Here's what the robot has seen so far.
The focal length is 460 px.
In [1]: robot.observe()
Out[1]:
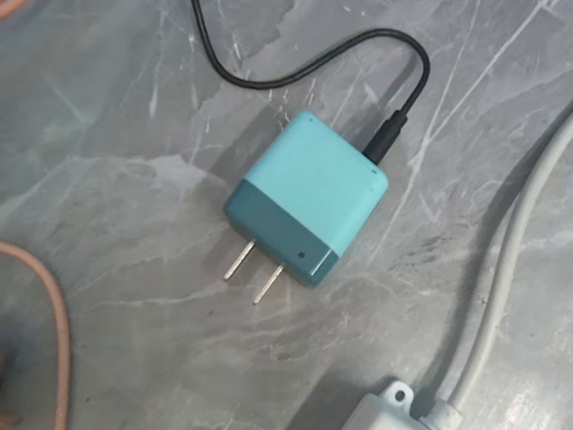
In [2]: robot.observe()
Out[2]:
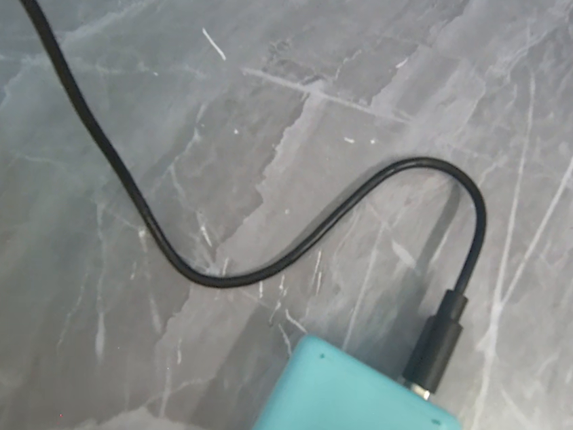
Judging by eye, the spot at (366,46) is 142 millimetres from the camera.
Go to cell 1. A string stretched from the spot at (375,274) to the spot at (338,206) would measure 38 millimetres.
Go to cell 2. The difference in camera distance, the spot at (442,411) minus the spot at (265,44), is -55 millimetres.
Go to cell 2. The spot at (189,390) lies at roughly 123 millimetres from the camera.
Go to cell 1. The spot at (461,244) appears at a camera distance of 177 millimetres.
